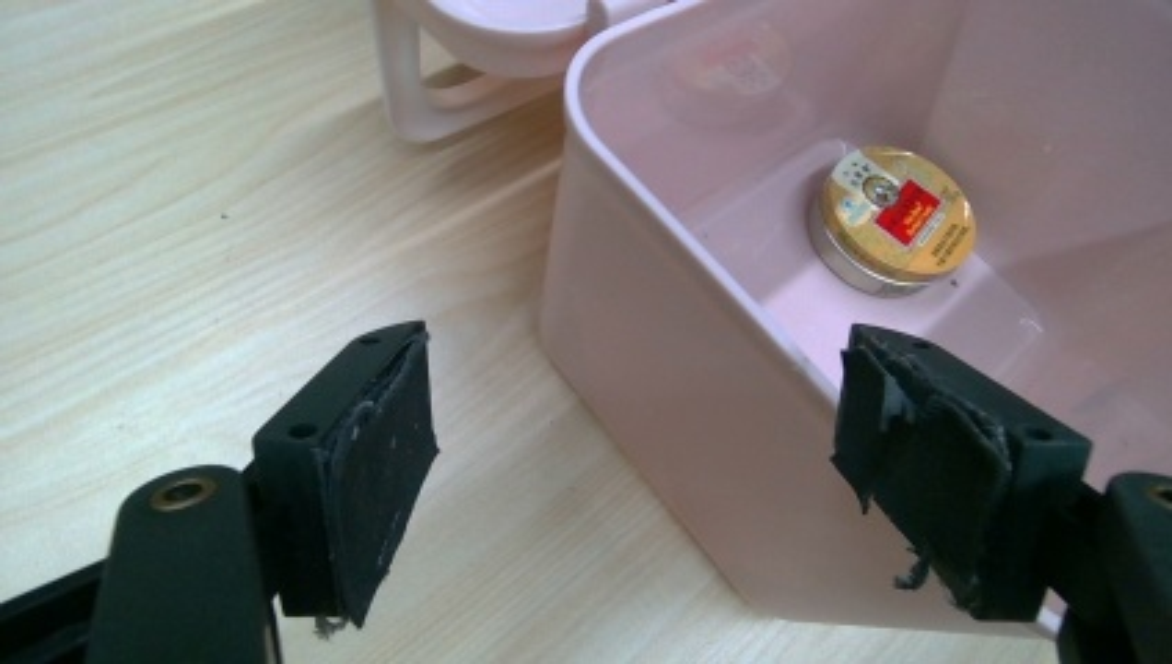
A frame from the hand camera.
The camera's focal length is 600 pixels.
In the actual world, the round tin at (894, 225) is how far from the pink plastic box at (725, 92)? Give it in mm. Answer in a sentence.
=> The distance separating the round tin at (894, 225) and the pink plastic box at (725, 92) is roughly 110 mm.
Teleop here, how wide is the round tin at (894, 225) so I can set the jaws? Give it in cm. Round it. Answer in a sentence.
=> To grasp the round tin at (894, 225), the gripper must open about 7 cm.
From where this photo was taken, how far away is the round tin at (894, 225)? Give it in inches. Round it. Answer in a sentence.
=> The round tin at (894, 225) appears at a camera distance of 10 in.
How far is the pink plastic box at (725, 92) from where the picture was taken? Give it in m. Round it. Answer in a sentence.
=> Seen from the camera, the pink plastic box at (725, 92) lies at a depth of 0.21 m.
